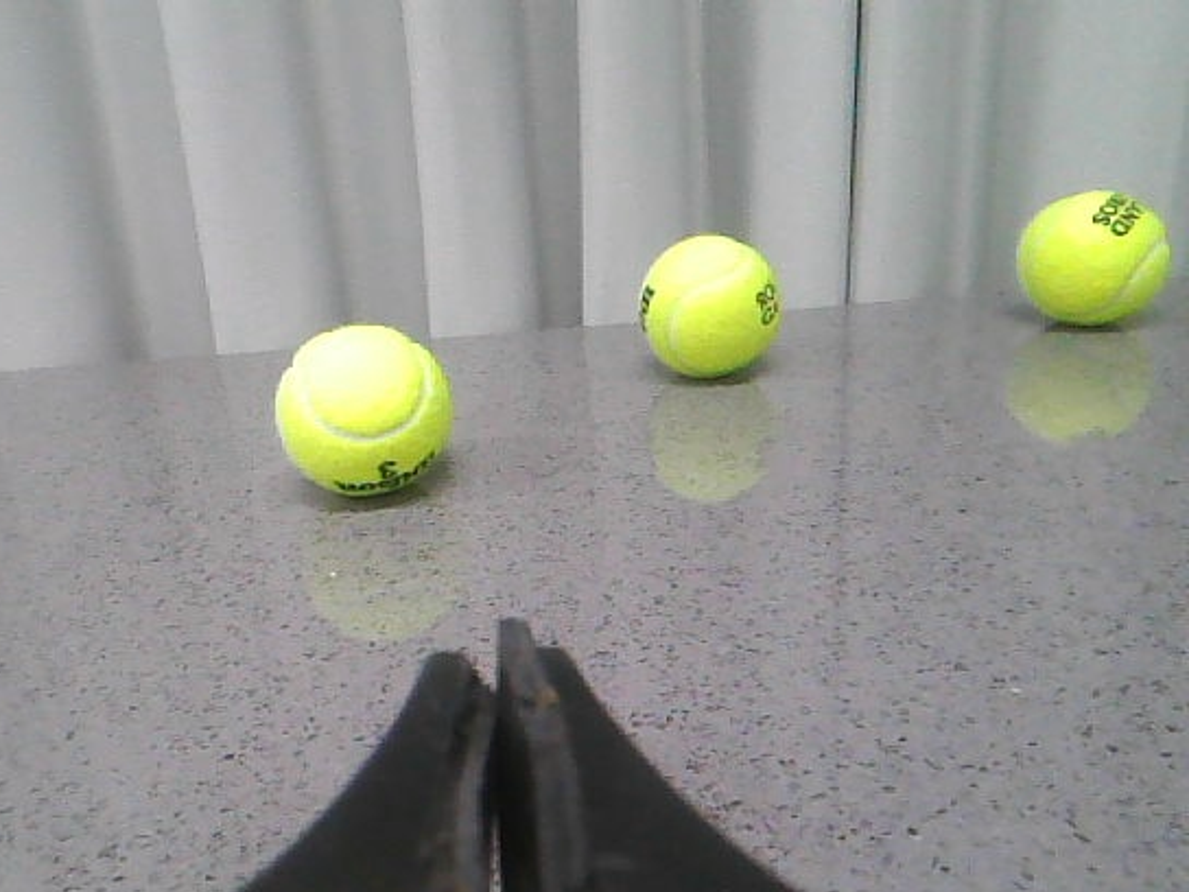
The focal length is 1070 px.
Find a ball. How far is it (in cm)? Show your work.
Position in the image: (1093, 252)
Edges: (1077, 196), (1109, 321)
Span in the image = √((1109 - 1077)² + (321 - 196)²) = 129 px
Physical span ≈ 6.4 cm
Distance from the camera = focal length × physical span / span in the image = 1070 × 6.4 / 129 = 53.1 cm
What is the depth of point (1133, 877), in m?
0.21
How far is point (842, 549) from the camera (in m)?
0.35
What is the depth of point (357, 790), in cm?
8.8
